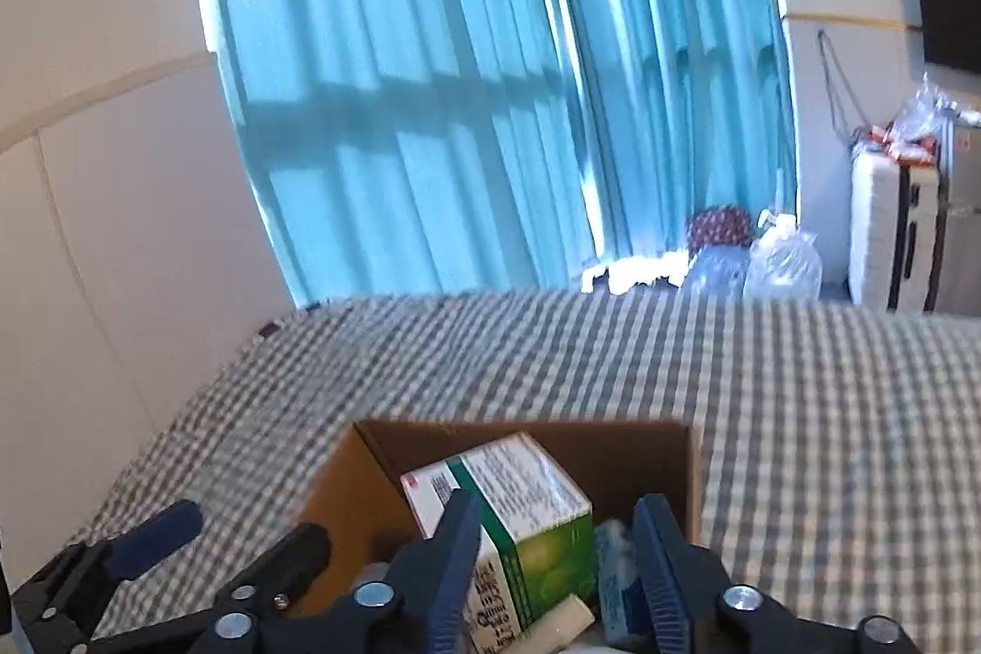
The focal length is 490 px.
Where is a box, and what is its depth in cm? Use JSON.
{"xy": [539, 556], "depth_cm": 21.6}
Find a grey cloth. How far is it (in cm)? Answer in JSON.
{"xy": [835, 498], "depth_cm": 29.6}
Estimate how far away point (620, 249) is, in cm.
226.7
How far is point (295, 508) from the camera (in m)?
0.396
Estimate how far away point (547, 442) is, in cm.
27.8
